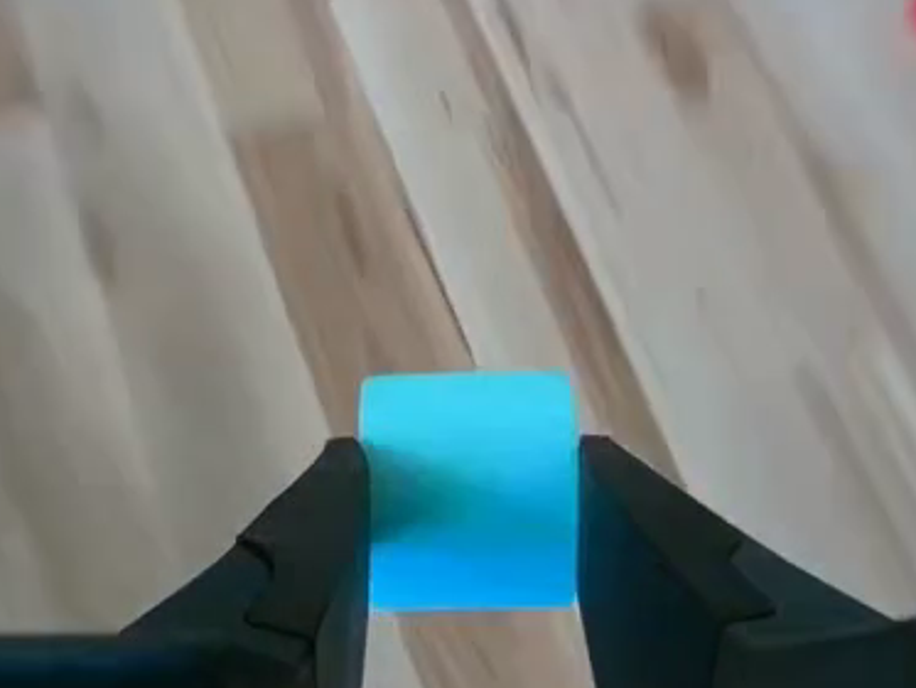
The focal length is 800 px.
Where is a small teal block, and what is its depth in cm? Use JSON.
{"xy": [467, 433], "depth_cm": 10.9}
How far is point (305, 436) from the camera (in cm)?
20.5
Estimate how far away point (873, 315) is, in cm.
25.1
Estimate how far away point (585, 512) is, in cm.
9.4
